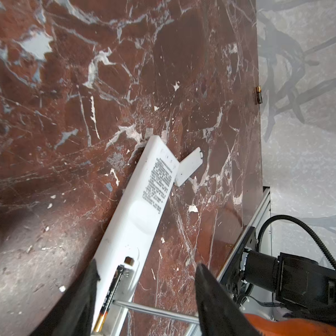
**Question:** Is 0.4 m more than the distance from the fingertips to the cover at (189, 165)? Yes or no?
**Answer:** Yes.

